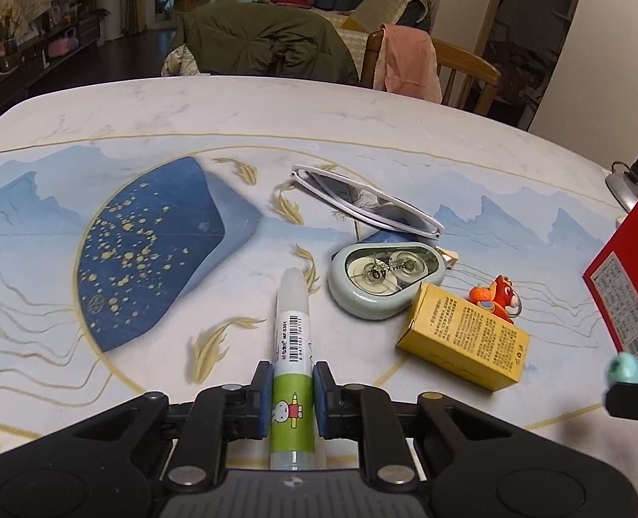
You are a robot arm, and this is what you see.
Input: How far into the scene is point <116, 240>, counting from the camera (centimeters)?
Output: It's 22.3 cm away.
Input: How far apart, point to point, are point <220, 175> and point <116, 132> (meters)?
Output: 0.152 m or so.
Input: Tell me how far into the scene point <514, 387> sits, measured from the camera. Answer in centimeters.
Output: Close to 19.5 cm.
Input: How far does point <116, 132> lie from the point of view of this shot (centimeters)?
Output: Roughly 32.2 cm.
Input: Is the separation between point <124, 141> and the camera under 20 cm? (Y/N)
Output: N
